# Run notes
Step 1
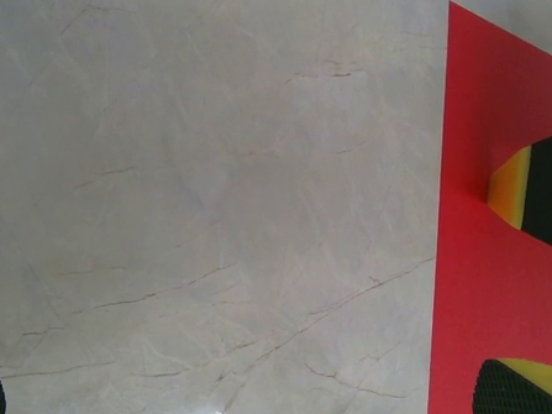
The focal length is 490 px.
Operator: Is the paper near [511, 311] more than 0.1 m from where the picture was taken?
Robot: yes
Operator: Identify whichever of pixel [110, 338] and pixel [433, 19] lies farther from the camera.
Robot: pixel [433, 19]
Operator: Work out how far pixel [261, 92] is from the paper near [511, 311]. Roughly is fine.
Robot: 0.19 m
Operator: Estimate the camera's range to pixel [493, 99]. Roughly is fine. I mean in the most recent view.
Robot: 0.24 m
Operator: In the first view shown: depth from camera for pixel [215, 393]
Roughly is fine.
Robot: 0.14 m
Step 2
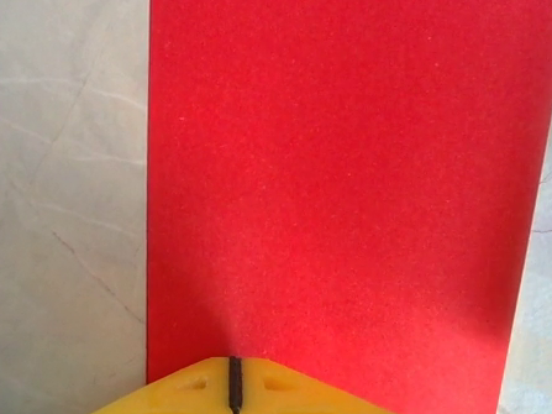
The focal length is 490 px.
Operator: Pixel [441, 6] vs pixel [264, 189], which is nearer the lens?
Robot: pixel [264, 189]
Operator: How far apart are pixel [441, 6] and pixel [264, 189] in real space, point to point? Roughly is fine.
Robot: 0.07 m
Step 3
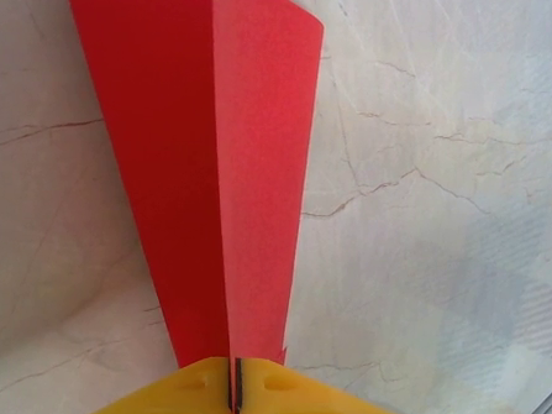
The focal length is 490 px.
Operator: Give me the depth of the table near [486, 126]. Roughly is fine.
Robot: 0.23 m
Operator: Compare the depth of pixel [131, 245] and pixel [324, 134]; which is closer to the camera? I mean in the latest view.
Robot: pixel [131, 245]
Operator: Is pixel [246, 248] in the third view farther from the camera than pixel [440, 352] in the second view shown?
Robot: no
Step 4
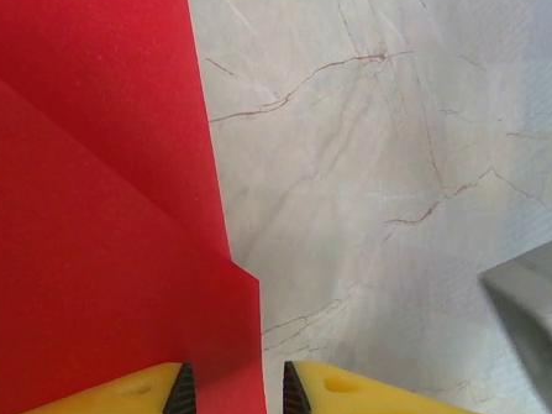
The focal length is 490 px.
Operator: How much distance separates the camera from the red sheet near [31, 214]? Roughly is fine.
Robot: 0.07 m
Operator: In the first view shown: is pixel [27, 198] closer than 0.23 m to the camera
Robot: yes
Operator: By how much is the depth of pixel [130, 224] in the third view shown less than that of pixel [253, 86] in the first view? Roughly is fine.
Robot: 0.04 m
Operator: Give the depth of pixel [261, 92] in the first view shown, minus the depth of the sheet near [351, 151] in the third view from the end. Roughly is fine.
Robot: 0.05 m
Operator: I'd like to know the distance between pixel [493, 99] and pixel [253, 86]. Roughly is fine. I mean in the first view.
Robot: 0.15 m
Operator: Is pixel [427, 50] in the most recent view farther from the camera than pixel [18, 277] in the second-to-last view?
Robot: yes
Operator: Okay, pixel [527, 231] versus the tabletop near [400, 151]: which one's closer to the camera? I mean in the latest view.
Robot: the tabletop near [400, 151]
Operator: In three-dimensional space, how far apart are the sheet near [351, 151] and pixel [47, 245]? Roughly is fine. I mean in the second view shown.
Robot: 0.06 m
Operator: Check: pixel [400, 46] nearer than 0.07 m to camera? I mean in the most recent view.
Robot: no
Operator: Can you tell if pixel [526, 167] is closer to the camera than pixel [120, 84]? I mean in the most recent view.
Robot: no
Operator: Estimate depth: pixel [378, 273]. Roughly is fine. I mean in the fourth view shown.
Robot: 0.14 m
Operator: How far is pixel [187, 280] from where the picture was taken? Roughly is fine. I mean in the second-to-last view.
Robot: 0.12 m
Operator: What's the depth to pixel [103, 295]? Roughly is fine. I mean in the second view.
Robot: 0.07 m
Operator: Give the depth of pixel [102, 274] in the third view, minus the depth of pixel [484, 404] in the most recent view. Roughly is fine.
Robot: -0.12 m
